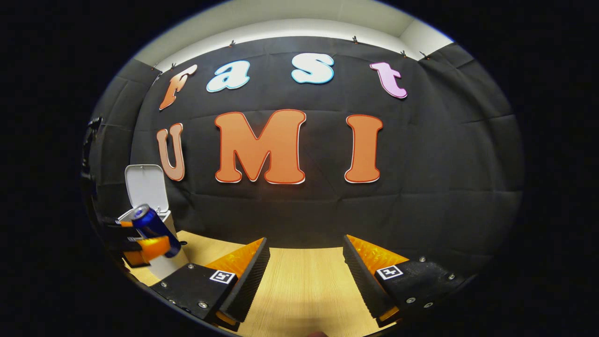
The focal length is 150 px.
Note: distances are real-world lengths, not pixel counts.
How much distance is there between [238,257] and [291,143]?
45.5 centimetres

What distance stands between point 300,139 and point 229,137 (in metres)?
0.267

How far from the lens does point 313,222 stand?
0.558 metres

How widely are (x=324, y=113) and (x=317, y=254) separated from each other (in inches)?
25.37

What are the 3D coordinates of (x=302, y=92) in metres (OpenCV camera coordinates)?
(0.006, -0.347, 0.499)

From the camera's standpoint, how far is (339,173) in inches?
20.82

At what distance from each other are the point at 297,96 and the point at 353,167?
37.0 cm

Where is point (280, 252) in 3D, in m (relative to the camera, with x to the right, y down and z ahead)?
(-0.088, 0.392, 0.565)

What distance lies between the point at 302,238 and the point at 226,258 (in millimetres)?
544

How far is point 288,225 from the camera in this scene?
22.10 inches

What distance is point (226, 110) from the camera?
0.501 metres

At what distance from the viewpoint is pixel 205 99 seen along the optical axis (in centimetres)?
49.8

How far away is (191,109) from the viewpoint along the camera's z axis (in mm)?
499

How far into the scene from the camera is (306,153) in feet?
1.698

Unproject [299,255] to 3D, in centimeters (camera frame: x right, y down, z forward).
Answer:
(-0.5, 39.5, 54.0)

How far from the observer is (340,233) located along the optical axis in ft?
1.868

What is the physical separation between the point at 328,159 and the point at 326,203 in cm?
18.5

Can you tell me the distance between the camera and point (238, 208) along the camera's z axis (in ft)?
1.804
